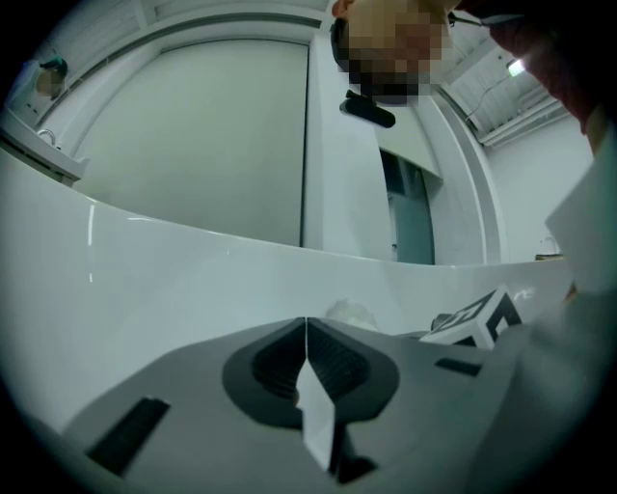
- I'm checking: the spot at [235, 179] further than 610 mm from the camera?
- No
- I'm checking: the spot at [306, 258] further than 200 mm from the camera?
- Yes
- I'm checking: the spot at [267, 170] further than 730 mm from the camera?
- No
